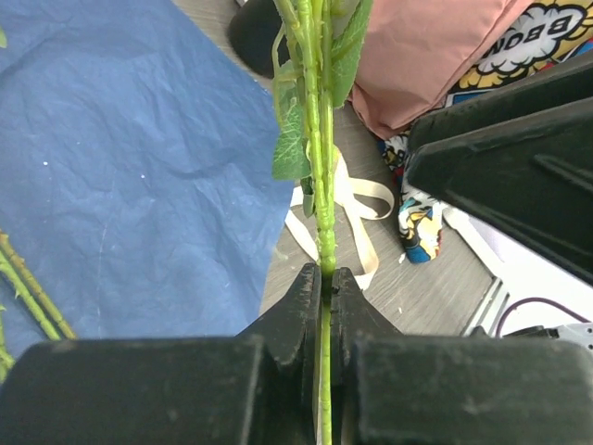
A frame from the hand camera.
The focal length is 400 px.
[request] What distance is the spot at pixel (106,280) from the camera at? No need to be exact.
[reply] Somewhere near 30 cm.
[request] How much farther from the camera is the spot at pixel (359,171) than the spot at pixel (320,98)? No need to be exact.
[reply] Estimated 49 cm.
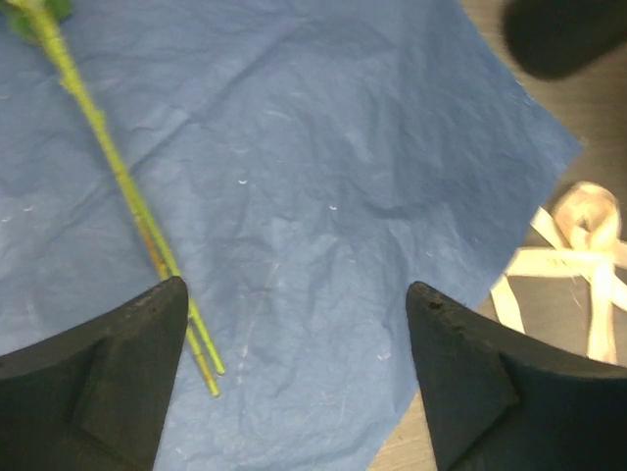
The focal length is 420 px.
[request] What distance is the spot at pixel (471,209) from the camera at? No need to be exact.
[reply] Somewhere near 37 cm.
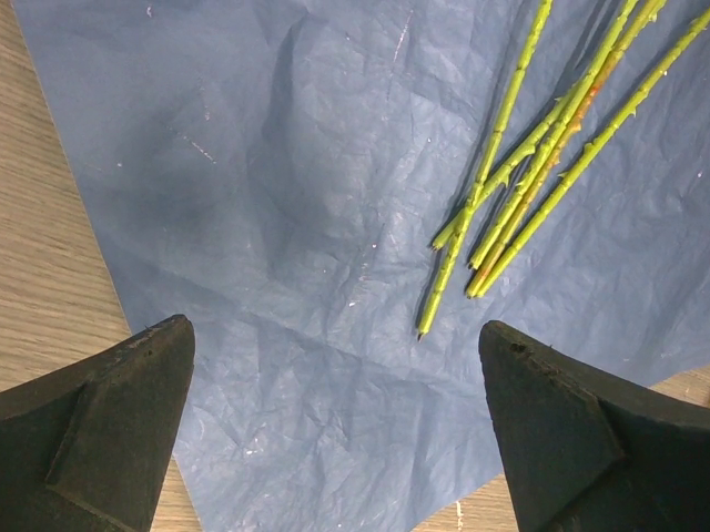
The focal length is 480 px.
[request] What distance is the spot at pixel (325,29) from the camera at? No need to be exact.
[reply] Somewhere near 18 cm.
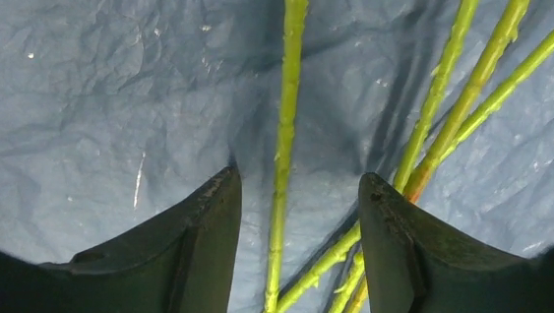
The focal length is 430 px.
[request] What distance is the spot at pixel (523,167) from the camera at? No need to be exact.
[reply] Somewhere near 16 cm.
